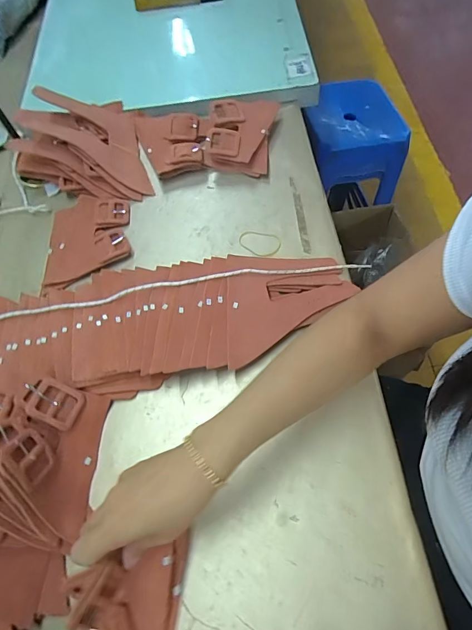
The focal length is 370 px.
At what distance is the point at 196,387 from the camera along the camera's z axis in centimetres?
46.1

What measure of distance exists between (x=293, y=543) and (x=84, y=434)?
26.6 cm

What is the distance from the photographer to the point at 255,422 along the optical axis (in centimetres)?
31.4

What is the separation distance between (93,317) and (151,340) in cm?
9.6

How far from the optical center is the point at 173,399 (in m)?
0.46

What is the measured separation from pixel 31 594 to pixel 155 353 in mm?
272

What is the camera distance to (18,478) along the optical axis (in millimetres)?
358

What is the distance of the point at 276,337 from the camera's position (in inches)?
18.11

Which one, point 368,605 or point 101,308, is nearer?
point 368,605

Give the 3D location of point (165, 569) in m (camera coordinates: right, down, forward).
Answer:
(-0.067, 0.242, 0.341)

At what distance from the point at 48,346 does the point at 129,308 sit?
0.358ft

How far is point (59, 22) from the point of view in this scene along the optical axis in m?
1.11

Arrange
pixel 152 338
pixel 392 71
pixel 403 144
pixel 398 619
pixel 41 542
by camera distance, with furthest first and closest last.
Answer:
pixel 392 71 > pixel 403 144 > pixel 152 338 > pixel 41 542 > pixel 398 619

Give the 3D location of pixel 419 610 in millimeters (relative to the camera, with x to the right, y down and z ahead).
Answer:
(176, 283, 326)

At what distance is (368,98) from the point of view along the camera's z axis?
98.8 centimetres

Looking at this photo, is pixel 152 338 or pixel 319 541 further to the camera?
pixel 152 338

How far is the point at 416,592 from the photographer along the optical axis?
1.091 ft

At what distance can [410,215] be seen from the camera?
1491 mm

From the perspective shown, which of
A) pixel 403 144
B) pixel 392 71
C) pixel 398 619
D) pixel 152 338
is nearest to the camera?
pixel 398 619

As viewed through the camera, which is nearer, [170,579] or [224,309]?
[170,579]

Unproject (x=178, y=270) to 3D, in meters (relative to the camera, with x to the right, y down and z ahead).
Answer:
(-0.077, -0.060, 0.517)

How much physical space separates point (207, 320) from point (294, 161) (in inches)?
12.98

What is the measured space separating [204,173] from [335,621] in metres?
0.62
